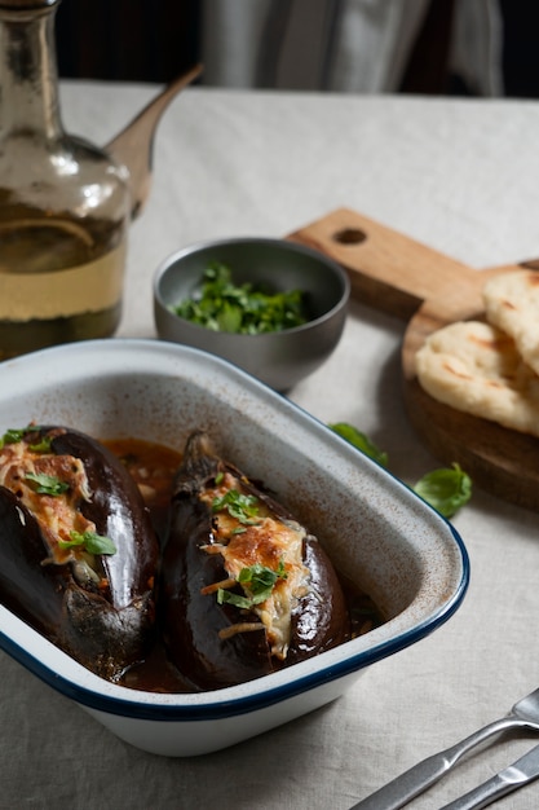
larger item between the chopped parsley at (241, 306) and the gray ceramic bowl at (281, 277) - the gray ceramic bowl
depth at the stuffed eggplant at (242, 579) - 755 mm
the stuffed eggplant at (242, 579) span across - 77 mm
deeper of the gray ceramic bowl at (281, 277) and the melted cheese topping at (266, 554) - the gray ceramic bowl
